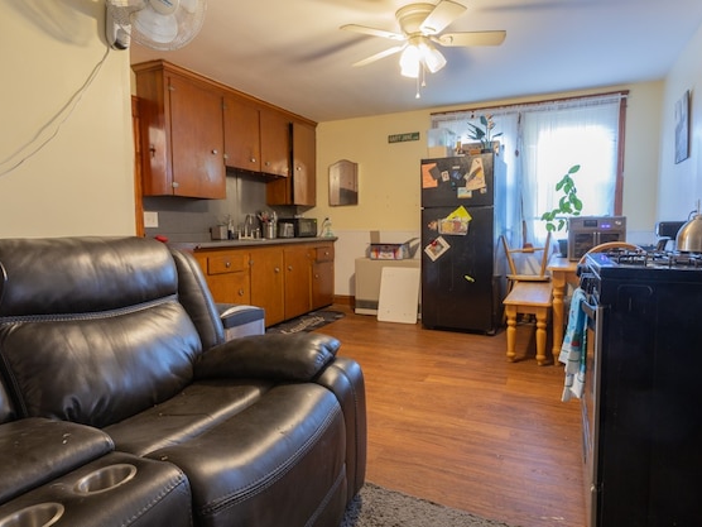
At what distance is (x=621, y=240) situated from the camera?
10.0 ft

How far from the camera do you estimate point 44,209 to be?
5.60 ft

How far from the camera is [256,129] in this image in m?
4.24

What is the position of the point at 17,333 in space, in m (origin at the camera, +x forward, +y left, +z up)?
(1.17, 0.92, -0.19)

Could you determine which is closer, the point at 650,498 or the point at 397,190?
the point at 650,498

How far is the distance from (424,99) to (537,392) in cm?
301

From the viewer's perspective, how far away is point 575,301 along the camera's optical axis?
1.65 meters

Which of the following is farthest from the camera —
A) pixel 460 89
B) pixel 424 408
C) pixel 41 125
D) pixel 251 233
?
pixel 251 233

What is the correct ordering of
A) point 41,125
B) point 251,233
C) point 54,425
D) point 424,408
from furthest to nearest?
point 251,233
point 424,408
point 41,125
point 54,425

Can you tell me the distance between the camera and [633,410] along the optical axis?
3.84 ft

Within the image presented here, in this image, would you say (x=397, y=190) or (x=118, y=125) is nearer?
(x=118, y=125)

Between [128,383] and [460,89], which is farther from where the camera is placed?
[460,89]

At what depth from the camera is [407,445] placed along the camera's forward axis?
192 cm

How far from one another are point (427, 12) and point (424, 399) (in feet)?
7.31

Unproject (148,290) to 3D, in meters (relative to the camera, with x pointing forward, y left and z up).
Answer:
(1.55, 0.74, -0.10)

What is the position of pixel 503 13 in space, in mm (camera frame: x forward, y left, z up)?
(2538, -917, 1506)

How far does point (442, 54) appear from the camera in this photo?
9.74 ft

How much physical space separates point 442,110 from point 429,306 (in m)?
2.14

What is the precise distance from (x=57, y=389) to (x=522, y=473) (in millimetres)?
1660

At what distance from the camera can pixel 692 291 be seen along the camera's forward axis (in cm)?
112

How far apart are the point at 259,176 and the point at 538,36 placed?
2.98 meters

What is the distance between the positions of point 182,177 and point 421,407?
101 inches

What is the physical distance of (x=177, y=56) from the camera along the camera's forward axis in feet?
10.4
